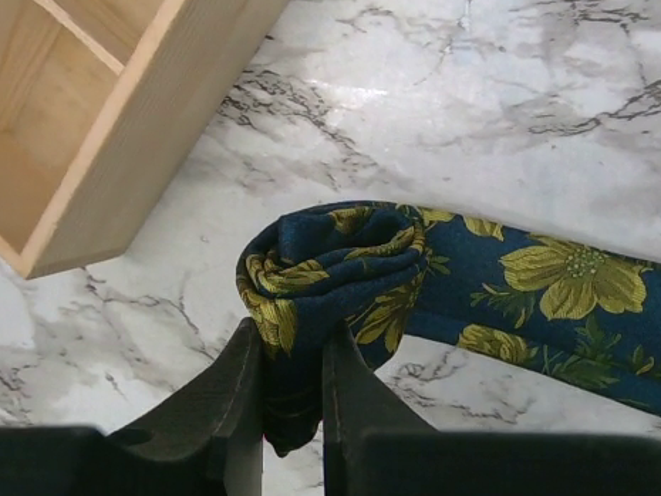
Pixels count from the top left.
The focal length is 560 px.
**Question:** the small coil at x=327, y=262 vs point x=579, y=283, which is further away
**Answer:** point x=579, y=283

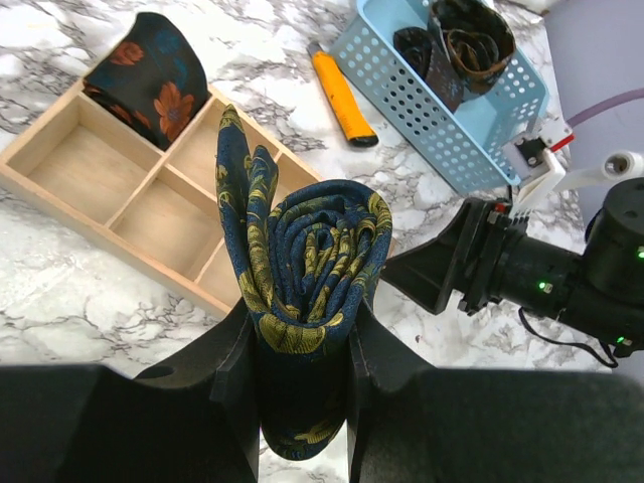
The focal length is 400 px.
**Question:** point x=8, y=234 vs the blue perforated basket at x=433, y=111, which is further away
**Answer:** blue perforated basket at x=433, y=111

